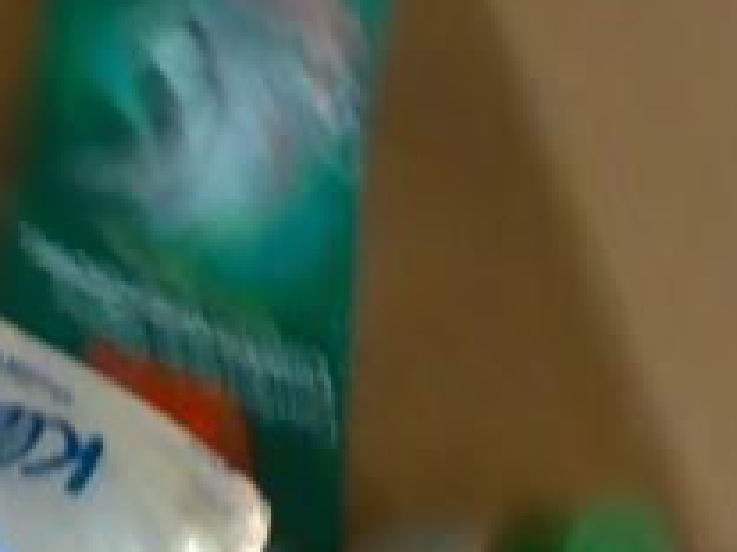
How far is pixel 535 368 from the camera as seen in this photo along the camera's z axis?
473 millimetres

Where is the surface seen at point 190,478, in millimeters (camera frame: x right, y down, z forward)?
(-14, 16, 89)

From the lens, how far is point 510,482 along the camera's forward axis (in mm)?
444

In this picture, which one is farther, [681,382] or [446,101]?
[681,382]

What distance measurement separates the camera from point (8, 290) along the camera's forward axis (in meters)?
0.29

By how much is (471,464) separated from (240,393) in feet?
0.39

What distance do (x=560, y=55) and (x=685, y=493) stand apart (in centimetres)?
19.5

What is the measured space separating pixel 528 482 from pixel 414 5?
19.0 cm

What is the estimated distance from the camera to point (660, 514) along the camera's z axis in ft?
1.69

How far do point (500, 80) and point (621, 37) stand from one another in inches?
1.97

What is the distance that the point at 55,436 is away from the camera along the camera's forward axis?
87mm

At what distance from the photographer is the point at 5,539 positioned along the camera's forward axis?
7.9 cm

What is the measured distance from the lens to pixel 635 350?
530 millimetres

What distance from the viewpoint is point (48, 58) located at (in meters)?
0.32

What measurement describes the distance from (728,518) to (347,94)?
267mm

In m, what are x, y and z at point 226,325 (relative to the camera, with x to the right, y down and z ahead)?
(-0.043, 0.015, 0.345)

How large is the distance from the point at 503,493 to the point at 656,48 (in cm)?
19.2

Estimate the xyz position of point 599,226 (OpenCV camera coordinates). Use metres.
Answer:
(0.096, -0.022, 0.531)

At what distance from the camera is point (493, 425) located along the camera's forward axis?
445mm
